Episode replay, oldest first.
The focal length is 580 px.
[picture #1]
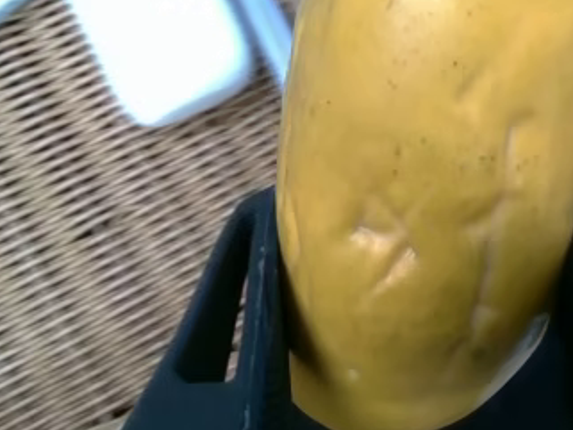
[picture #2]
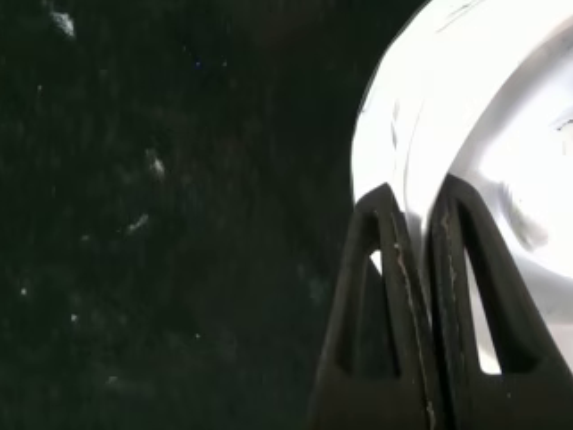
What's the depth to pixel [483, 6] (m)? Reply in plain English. Seen from the camera, pixel [483, 6] lies at a depth of 0.111 m.
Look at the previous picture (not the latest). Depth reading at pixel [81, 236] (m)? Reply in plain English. Seen from the camera, pixel [81, 236] lies at a depth of 0.260 m.
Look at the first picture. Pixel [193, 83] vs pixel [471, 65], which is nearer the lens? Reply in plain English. Between pixel [471, 65] and pixel [193, 83], the nearer to the camera turns out to be pixel [471, 65].
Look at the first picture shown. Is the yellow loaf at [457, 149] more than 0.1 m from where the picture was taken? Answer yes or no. no
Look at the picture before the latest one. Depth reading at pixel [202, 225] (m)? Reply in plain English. The scene depth at pixel [202, 225] is 0.263 m.
